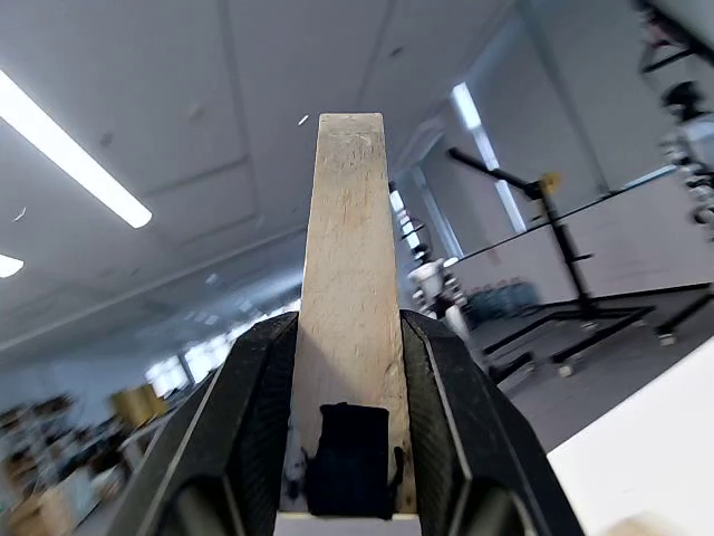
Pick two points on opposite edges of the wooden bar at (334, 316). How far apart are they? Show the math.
Real span ≈ 2.7 cm
Edge pixels: (298, 320), (398, 311)
Span in pixels = √((398 - 298)² + (320 - 311)²) = 100 px
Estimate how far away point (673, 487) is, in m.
0.37
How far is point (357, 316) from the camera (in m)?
0.09
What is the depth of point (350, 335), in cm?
8.6
